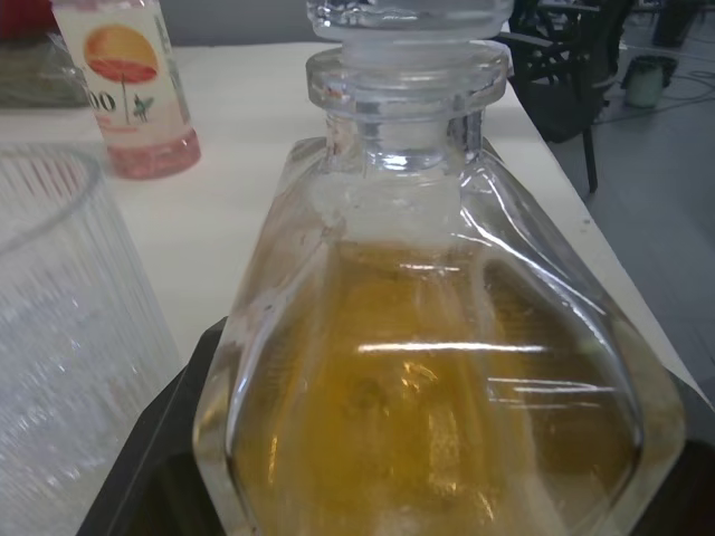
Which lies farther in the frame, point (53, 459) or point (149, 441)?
point (53, 459)

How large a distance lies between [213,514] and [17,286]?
59mm

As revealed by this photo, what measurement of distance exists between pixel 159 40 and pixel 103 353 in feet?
0.807

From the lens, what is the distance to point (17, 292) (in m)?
0.084

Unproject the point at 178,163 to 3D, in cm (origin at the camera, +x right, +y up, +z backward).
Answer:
(-12.4, 7.2, -30.7)

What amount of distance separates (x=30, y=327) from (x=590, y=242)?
5.46 inches

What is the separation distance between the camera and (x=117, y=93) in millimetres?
272

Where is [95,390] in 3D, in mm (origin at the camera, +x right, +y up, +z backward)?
(-63, -30, -105)

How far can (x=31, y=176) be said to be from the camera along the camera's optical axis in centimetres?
11.6

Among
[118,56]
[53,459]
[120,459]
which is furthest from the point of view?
[118,56]

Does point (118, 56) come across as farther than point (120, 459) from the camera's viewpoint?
Yes

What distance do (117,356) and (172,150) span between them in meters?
0.229

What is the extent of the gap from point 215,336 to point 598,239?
11.2 cm

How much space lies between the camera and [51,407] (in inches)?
3.86

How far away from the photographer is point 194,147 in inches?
12.57

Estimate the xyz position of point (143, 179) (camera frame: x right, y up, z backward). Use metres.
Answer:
(-0.146, 0.060, -0.302)

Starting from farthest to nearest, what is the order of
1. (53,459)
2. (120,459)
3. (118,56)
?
(118,56) → (53,459) → (120,459)

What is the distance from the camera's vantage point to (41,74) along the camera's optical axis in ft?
1.320

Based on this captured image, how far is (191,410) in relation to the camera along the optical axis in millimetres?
62

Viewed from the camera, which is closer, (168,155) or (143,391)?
(143,391)

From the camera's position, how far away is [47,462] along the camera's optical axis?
103 mm

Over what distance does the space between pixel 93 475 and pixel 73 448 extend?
12mm

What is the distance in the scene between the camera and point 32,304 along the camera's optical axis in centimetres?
8.7
